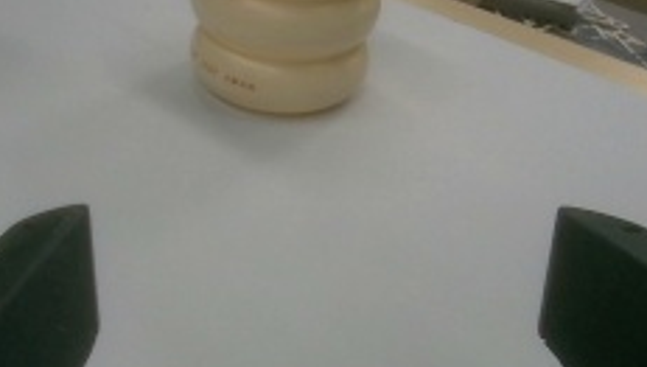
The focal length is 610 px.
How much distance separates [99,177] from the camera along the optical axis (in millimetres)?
271

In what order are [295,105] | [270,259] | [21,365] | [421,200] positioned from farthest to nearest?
[295,105] → [421,200] → [270,259] → [21,365]

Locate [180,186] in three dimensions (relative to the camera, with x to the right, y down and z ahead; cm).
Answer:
(-6.6, 0.1, 27.4)

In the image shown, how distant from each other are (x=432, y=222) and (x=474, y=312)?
0.051m

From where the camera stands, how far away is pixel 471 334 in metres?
0.231

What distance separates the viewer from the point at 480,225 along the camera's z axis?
0.283 metres

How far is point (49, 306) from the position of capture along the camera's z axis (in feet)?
0.251

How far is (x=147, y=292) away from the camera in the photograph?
224 millimetres

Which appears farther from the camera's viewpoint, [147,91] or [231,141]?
[147,91]

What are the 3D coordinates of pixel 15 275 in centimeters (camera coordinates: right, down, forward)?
(-3.8, 1.1, 7.1)

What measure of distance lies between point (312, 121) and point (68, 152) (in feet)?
0.416

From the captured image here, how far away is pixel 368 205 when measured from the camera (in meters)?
0.282

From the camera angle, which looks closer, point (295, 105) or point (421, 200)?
point (421, 200)

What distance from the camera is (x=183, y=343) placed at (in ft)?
0.685

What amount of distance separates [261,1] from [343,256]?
127mm

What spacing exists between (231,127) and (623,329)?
0.253 metres

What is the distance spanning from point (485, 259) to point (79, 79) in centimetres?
23.4

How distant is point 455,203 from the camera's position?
292 millimetres

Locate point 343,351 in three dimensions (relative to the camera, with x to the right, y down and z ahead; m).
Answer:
(0.007, 0.060, 0.216)

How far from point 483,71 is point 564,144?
0.082 m

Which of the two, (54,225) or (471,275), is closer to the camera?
(54,225)

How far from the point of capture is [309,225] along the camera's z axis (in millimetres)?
266

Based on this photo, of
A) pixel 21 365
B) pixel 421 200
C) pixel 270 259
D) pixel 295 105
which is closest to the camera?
pixel 21 365
